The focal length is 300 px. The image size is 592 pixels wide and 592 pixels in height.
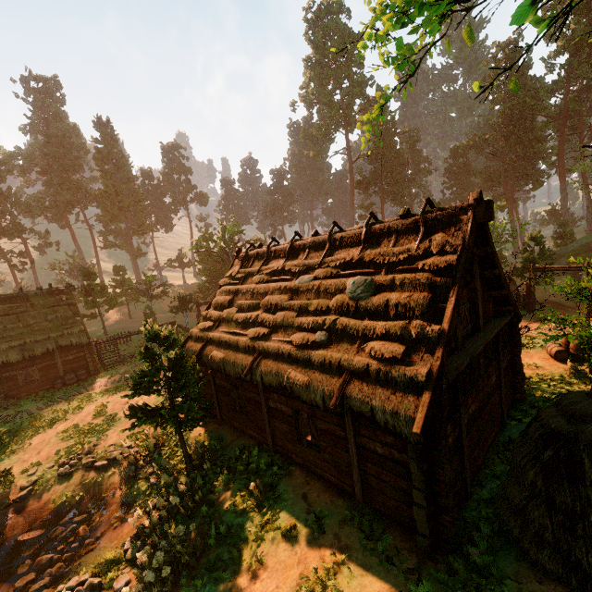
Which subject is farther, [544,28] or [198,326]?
[198,326]

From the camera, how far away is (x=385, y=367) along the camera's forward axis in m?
7.04

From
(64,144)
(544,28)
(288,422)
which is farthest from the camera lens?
(64,144)

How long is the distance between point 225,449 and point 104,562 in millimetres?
4819

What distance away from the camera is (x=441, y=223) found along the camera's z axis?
8.62 meters

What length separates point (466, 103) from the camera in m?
76.2

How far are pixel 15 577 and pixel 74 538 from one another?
171 centimetres

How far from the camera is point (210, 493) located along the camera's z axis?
10.5 meters

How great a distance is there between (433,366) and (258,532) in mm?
6622

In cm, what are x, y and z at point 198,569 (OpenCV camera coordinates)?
(-260, 729, 789)

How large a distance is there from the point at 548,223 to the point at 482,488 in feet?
233

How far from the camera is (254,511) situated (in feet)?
29.7

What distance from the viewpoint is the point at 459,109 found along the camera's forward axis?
75.6 m

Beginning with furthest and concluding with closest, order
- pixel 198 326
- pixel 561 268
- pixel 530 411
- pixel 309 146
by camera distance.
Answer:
1. pixel 309 146
2. pixel 561 268
3. pixel 198 326
4. pixel 530 411

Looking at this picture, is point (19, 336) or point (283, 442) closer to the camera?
point (283, 442)

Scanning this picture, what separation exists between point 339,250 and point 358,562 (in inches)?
353

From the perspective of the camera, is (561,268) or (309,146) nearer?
(561,268)

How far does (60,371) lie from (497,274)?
2973 cm

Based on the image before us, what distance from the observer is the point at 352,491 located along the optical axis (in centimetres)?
854

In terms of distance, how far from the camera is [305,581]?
6.55 metres

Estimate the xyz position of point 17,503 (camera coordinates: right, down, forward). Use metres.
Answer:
(-11.52, 8.58, 12.23)

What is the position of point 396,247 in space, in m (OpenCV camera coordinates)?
(3.15, -1.53, 9.30)

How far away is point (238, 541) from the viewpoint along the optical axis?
8.16 m
